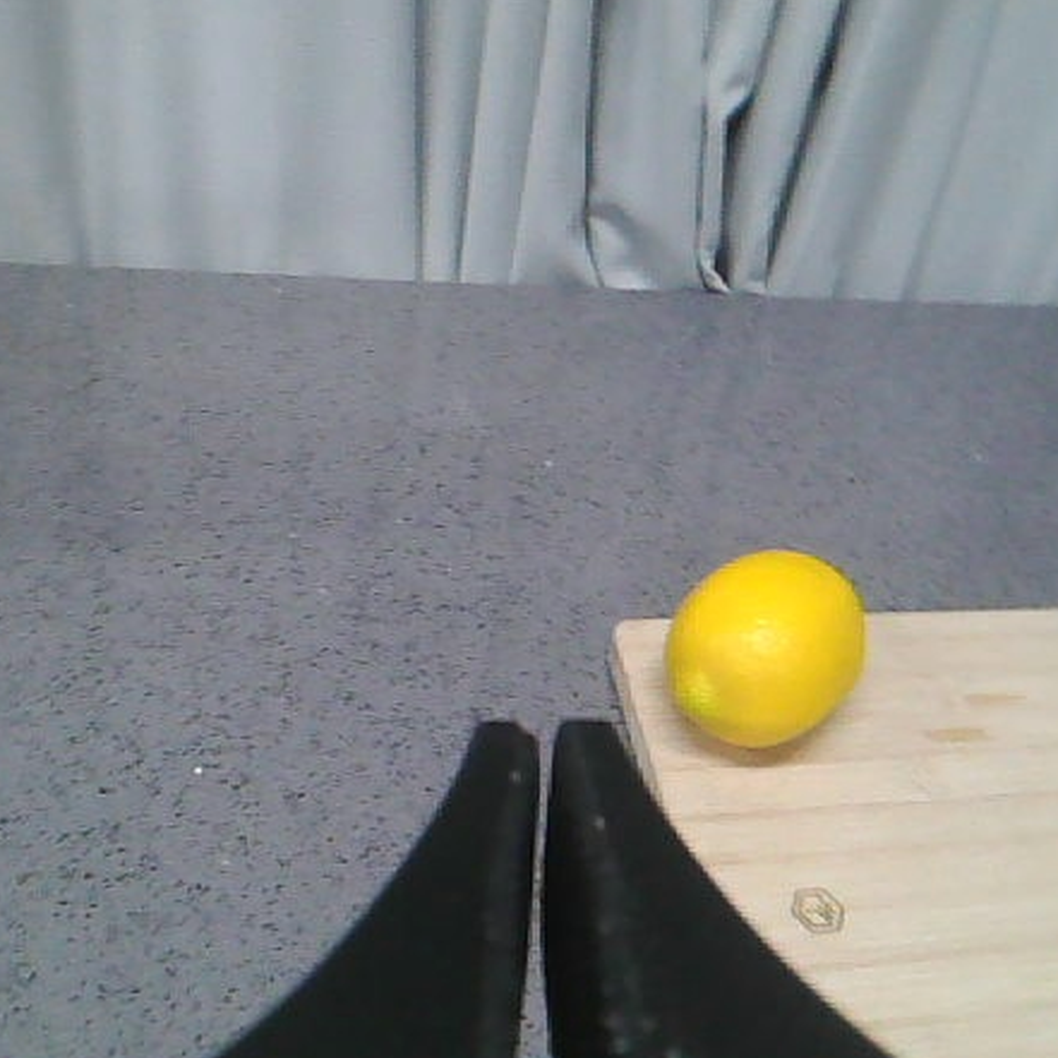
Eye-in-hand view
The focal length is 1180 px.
estimated depth of the lemon at <768, 636> (metres) ... 0.408
the wooden board at <1018, 948> depth from viewpoint (metres) ... 0.387
required jaw opening for the lemon at <768, 636> (metres) ... 0.079
